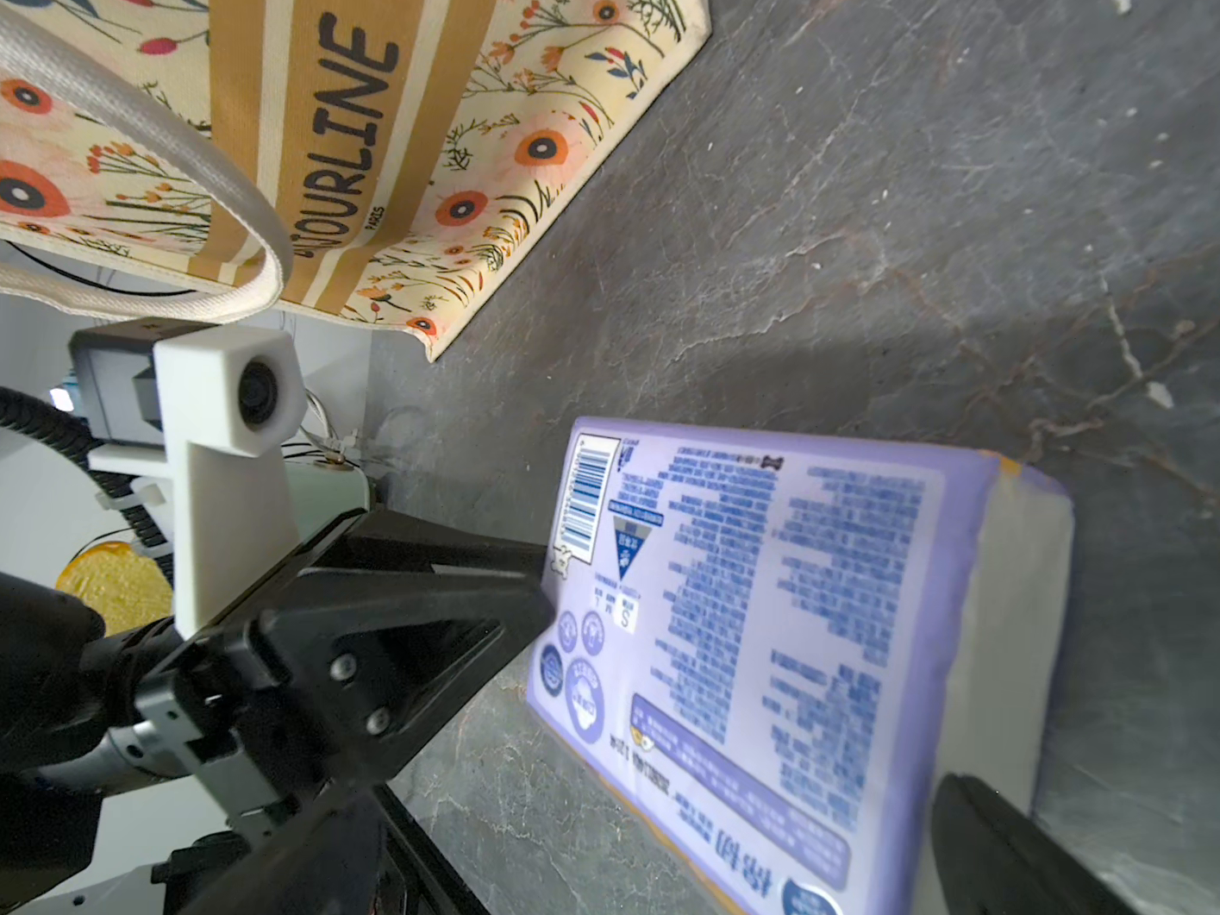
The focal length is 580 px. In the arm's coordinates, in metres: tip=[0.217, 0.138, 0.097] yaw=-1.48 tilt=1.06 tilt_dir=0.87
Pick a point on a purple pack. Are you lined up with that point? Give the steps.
Purple pack: at (795, 650)
Spot straight below the gripper: (780, 777)
Gap right in the image ≈ 0.004 m
Gap up in the image ≈ 0.023 m
Image right, in the arm's axes = (cos(yaw), sin(yaw)) = (cos(-1.48), sin(-1.48)) = (0.091, -0.996)
Image up, in the arm's axes = (-sin(yaw), cos(yaw)) = (0.996, 0.091)
Move = gap right × image right + gap up × image up = 0.004 × (0.091, -0.996) + 0.023 × (0.996, 0.091) = (0.023, -0.002) m
Goal = tip + move = (0.217, 0.138) + (0.023, -0.002) = (0.240, 0.136) m
Length of the move = √(0.023² + (-0.002)²) = 0.023 m
Lined up (within 0.02 m)? 0.023 ≥ 0.02, so no
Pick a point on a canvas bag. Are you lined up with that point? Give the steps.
Canvas bag: at (416, 101)
Spot straight below the gripper: (780, 777)
Gap right in the image ≈ -0.173 m
Gap up in the image ≈ 0.248 m
Image right, in the arm's axes = (cos(yaw), sin(yaw)) = (cos(-1.48), sin(-1.48)) = (0.091, -0.996)
Image up, in the arm's axes = (-sin(yaw), cos(yaw)) = (0.996, 0.091)
Move = gap right × image right + gap up × image up = -0.173 × (0.091, -0.996) + 0.248 × (0.996, 0.091) = (0.231, 0.195) m
Goal = tip + move = (0.217, 0.138) + (0.231, 0.195) = (0.448, 0.333) m
Length of the move = √(0.231² + 0.195²) = 0.302 m
Lined up (within 0.02 m)? 0.302 ≥ 0.02, so no
